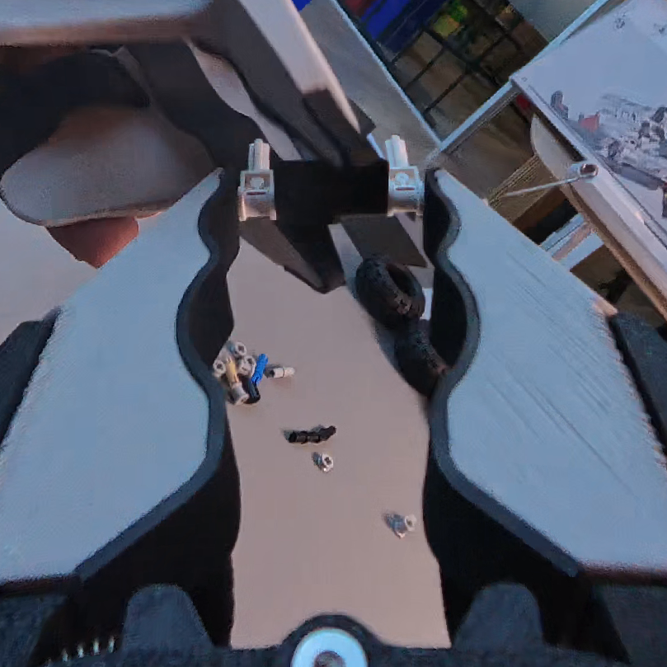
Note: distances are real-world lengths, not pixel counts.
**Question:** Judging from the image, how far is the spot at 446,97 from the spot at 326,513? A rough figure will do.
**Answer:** 4.79 m

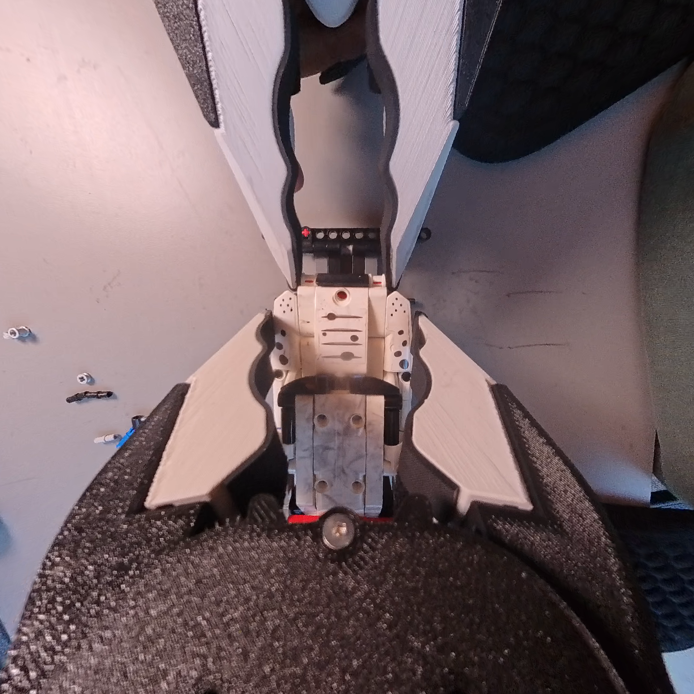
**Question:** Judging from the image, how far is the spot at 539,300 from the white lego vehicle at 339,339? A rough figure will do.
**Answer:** 0.15 m

